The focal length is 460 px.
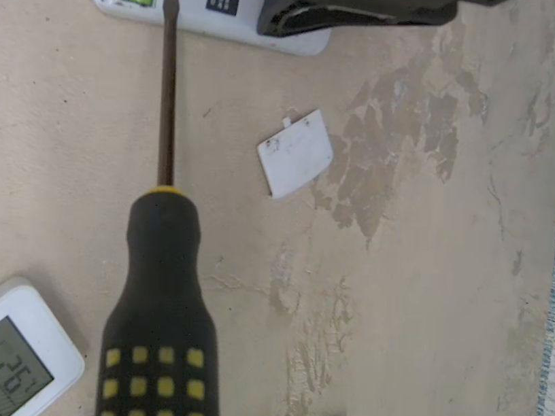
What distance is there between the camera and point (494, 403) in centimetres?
52.4

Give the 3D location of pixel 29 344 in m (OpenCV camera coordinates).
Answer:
(-0.104, 0.055, 0.177)

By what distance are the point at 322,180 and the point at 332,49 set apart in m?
0.07

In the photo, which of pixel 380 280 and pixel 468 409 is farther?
pixel 468 409

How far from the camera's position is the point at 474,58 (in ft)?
1.25

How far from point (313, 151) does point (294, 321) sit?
0.339 feet

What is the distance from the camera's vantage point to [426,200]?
0.38 meters

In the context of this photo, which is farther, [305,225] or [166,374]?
[305,225]

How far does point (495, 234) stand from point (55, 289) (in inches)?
15.01

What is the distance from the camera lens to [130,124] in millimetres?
206

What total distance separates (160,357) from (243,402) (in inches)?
9.14

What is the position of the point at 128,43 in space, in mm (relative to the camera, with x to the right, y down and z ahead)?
(-67, -70, 198)

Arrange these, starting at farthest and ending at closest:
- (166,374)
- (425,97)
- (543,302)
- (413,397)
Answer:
(543,302) > (413,397) > (425,97) > (166,374)

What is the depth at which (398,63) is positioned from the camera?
327 mm

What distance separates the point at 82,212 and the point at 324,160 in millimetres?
149

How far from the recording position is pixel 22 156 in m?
0.17

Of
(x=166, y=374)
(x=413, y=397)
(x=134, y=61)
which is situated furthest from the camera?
(x=413, y=397)

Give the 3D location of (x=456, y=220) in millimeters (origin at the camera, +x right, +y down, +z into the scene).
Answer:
(131, 9, 410)

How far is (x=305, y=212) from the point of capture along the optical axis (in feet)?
0.97

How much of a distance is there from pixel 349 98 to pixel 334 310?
5.18 inches

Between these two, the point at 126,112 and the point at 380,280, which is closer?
the point at 126,112

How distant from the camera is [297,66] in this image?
0.883 ft

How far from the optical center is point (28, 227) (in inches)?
7.15
